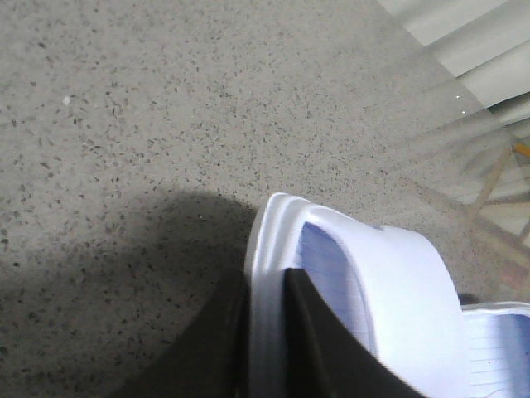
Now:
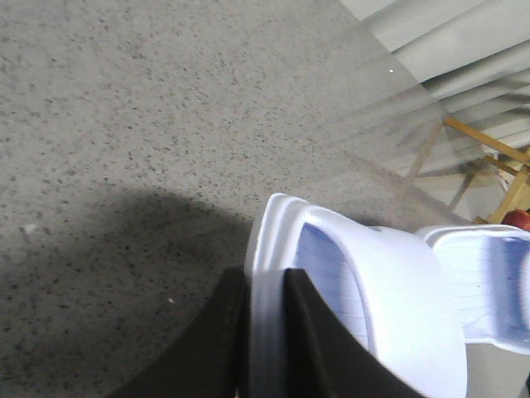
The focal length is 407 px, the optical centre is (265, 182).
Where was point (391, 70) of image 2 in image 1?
[457, 96]
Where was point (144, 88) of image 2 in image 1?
[229, 125]
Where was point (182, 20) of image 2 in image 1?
[262, 57]
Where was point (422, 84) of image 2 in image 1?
[489, 110]
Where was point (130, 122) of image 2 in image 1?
[218, 159]
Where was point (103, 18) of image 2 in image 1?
[194, 60]
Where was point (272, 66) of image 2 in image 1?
[343, 97]
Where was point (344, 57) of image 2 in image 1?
[410, 84]
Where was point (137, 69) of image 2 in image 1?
[223, 107]
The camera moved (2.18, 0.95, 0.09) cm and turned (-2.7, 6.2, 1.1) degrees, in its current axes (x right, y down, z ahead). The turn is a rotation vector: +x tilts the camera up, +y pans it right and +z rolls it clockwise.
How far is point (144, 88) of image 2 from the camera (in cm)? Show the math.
Same point in image 1: (229, 125)
Lens distortion: small
Without the rotation = (229, 125) rotated by (2.7, -6.2, -1.1) degrees = (182, 105)
Parallax in x = 182 - 144 = 38 px
Pixels from centre = 182 - 265 = -83 px
Depth = (focal length * move right - pixels from centre * move ahead) / parallax = (407 * 2.18 - (-83) * 0.09) / 38 = (887.26 - (-7.47)) / 38 = 894.73 / 38 = 23.5 cm
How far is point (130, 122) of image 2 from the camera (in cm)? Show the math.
Same point in image 1: (218, 159)
Lens distortion: small
Without the rotation = (218, 159) rotated by (2.7, -6.2, -1.1) degrees = (172, 140)
Parallax in x = 172 - 130 = 42 px
Pixels from centre = 172 - 265 = -93 px
Depth = (focal length * move right - pixels from centre * move ahead) / parallax = (407 * 2.18 - (-93) * 0.09) / 42 = (887.26 - (-8.37)) / 42 = 895.63 / 42 = 21.3 cm
